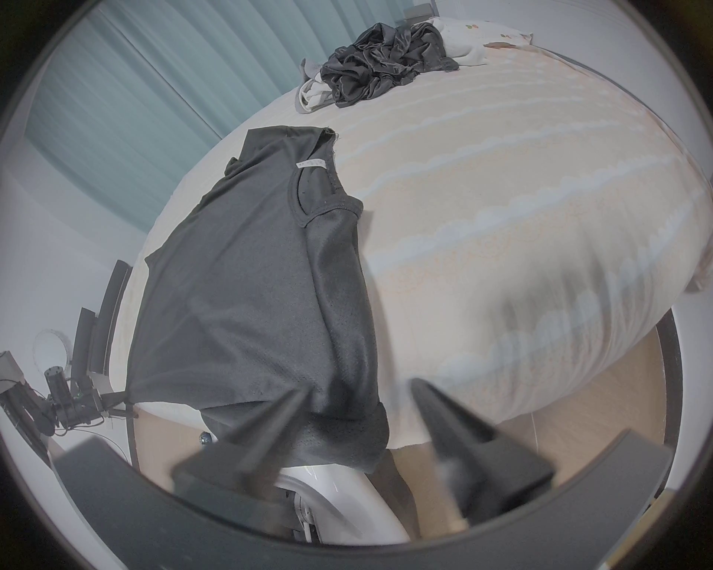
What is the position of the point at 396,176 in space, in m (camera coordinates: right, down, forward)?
(0.035, -0.094, 0.152)

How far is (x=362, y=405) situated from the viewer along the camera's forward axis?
0.091m

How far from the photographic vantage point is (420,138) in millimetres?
164

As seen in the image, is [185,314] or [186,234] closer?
[185,314]

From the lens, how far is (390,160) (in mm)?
165

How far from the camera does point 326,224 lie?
133 millimetres

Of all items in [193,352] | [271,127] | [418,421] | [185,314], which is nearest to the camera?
[418,421]

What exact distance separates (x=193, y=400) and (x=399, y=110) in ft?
1.359

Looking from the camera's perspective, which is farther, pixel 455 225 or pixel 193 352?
pixel 193 352

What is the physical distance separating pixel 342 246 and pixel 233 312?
12.0 cm

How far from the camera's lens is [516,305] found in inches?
3.36

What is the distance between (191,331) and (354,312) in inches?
8.01

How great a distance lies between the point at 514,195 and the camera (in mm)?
106

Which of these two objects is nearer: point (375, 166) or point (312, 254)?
point (312, 254)

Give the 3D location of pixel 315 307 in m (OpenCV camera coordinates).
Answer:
(-0.028, 0.015, 0.126)

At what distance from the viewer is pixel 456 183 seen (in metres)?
0.127

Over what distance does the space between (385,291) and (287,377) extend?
0.083 meters

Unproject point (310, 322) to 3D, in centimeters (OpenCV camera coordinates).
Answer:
(-3.0, 2.4, 12.3)

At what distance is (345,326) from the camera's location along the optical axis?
10.5cm

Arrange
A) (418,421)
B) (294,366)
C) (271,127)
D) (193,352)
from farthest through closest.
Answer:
(271,127), (193,352), (294,366), (418,421)

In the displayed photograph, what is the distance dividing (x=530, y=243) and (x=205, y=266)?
33.0 centimetres

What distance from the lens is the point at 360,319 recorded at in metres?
0.106

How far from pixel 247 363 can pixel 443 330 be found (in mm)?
138
